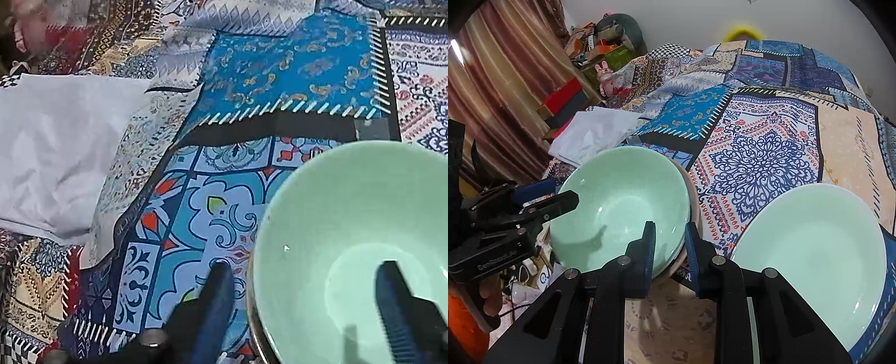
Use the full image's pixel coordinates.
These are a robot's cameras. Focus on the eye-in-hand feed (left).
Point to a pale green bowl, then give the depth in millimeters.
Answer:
(396, 246), 169 millimeters

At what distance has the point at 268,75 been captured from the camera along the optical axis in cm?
32.1

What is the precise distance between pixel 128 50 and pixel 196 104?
1.128 feet

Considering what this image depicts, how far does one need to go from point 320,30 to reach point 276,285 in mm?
315

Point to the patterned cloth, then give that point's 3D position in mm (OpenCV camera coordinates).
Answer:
(306, 71), at (74, -104, 307)

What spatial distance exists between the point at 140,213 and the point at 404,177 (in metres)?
0.19

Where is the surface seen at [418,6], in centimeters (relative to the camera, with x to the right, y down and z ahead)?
(30.5, -29.8, 45.9)

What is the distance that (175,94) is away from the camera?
0.48 meters

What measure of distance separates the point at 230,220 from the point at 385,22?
299 mm

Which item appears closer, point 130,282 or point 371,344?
point 371,344

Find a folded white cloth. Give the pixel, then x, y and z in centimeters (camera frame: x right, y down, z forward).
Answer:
[39, 151], at (-30.7, -4.8, 51.6)

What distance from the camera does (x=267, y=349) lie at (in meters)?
0.12

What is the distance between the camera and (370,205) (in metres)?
0.17

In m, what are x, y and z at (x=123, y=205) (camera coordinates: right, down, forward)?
(-0.095, 0.021, 0.318)

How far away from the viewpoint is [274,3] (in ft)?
1.64

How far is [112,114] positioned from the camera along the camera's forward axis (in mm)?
502

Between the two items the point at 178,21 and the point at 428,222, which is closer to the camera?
the point at 428,222

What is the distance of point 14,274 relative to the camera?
411 millimetres

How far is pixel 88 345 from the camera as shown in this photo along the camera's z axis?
0.766 feet

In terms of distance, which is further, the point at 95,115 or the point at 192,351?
the point at 95,115
